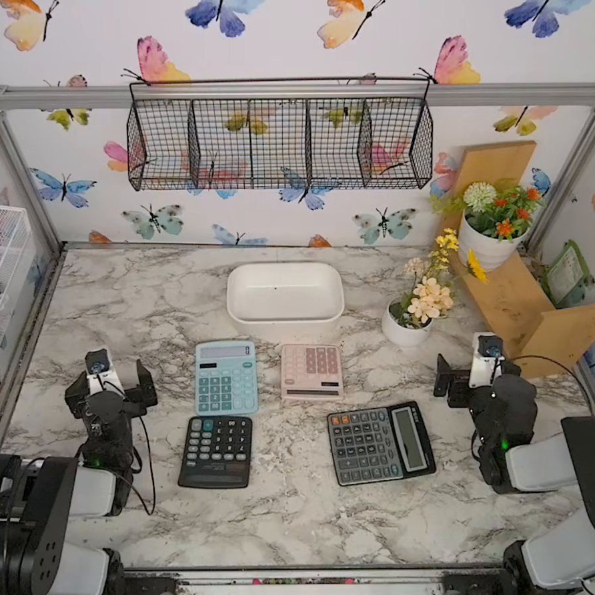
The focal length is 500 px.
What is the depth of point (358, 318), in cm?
110.2
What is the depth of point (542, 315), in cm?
83.1
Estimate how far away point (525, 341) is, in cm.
88.4
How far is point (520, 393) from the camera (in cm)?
72.7
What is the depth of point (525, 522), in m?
0.831
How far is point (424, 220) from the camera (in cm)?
118.6
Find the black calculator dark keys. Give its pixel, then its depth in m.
(215, 451), 0.881 m
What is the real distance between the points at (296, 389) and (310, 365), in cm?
6.4
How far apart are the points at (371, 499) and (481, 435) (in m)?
0.217
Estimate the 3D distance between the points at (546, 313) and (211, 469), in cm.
62.0
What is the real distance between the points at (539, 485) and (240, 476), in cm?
45.2
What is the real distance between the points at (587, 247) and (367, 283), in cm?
47.8
